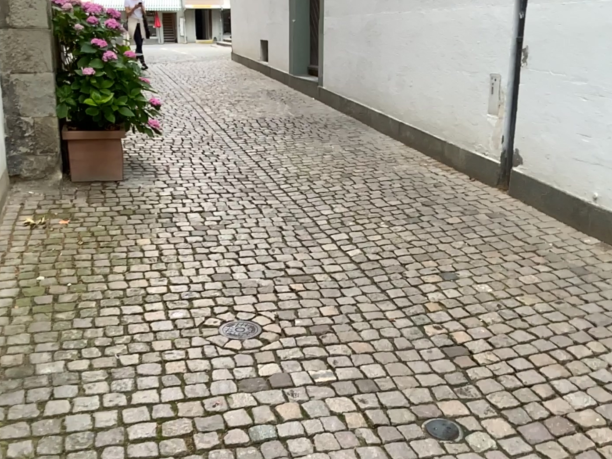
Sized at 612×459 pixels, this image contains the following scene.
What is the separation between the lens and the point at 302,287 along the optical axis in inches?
140

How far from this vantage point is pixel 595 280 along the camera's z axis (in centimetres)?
358

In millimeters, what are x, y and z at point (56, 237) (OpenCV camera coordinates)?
(-1477, 50, 4092)

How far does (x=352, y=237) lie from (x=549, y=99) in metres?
1.55

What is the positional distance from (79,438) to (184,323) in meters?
0.90

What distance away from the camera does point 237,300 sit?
3384 millimetres

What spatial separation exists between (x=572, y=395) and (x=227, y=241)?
85.2 inches

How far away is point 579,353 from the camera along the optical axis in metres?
2.93

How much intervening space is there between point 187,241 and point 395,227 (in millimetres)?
1293

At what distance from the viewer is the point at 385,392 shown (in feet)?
8.75

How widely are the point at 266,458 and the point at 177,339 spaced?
874 millimetres

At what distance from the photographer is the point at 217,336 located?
9.91ft

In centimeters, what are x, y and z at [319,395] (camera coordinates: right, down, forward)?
(5, 62, 262)

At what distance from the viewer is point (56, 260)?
3.74 m

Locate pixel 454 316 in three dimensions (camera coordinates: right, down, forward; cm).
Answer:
(68, 40, 327)

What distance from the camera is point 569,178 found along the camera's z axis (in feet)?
14.3

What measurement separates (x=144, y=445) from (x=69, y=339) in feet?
2.69

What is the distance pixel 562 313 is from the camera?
3.26 meters
